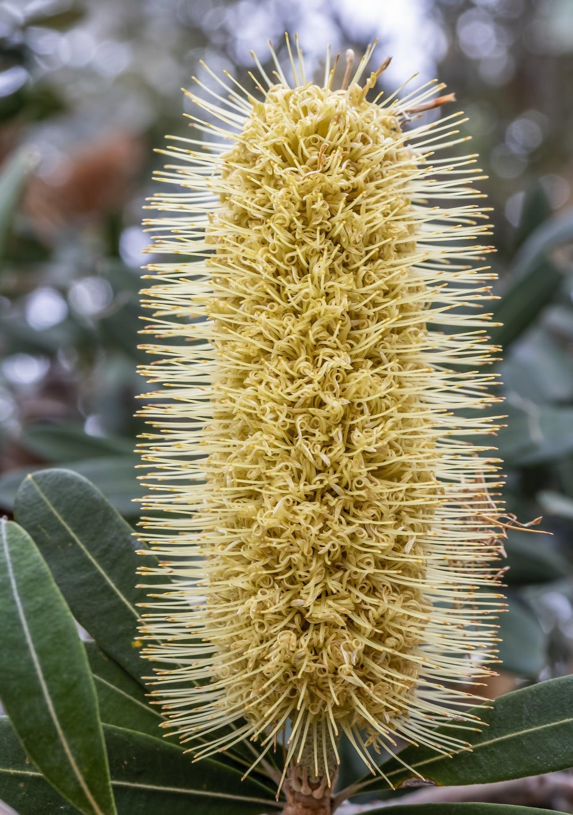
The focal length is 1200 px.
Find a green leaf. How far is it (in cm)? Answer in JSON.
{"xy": [88, 557], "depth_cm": 23.0}
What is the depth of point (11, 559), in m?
0.195
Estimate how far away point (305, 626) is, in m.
0.216
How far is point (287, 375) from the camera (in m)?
0.214
